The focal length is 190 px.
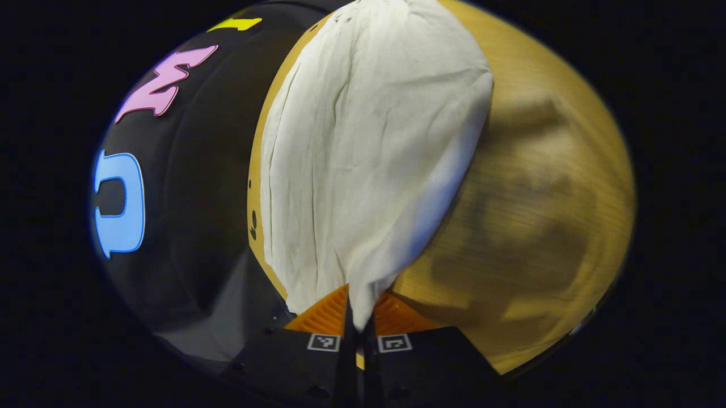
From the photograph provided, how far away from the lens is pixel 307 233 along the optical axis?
0.21m

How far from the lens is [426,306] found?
107mm

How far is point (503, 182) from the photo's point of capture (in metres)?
0.07

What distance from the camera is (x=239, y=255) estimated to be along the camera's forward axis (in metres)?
0.55

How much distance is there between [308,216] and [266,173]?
18.5cm

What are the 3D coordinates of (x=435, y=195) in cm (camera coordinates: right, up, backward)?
(4.2, 0.7, -9.7)

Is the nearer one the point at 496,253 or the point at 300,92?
the point at 496,253

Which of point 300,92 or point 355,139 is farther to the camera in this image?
point 300,92

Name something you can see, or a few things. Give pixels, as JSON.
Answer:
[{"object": "wooden table", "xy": [539, 216]}]

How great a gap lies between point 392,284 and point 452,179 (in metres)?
0.10

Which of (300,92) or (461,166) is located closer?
(461,166)

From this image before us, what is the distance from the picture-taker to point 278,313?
507 millimetres

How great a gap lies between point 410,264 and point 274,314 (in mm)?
659

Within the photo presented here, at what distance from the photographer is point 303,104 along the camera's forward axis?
210 mm

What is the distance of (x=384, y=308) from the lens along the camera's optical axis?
0.10 meters

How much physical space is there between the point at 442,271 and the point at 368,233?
6.4 centimetres

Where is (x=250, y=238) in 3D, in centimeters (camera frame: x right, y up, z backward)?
(-39.4, -12.8, -54.0)

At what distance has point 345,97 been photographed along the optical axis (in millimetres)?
151
